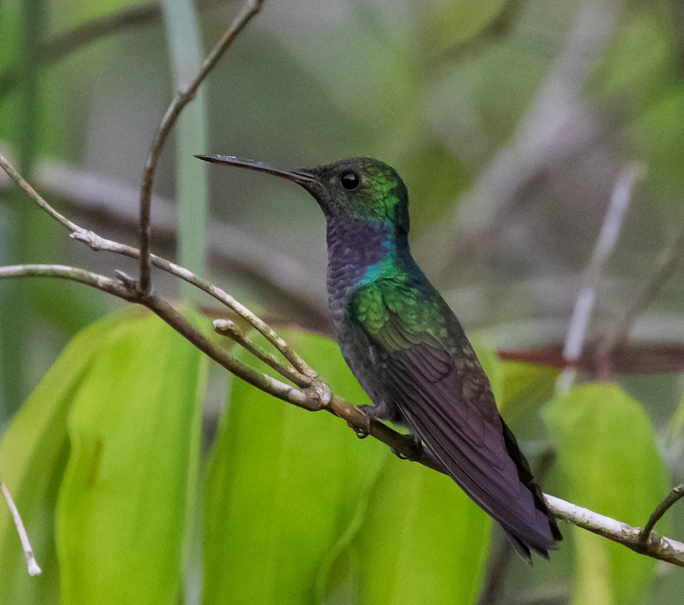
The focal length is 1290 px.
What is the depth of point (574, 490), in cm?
20.8
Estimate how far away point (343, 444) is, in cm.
19.7
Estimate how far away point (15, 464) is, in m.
0.192
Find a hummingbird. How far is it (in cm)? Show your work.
Pixel: (414, 344)
Endpoints: (313, 169), (546, 557)
Apparent span = sqrt((546 - 313)^2 + (557 - 169)^2) = 453 px
Actual span: about 6.7 cm
Depth = focal length * actual span / apparent span = 1290 * 6.7 / 453 = 19.1 cm
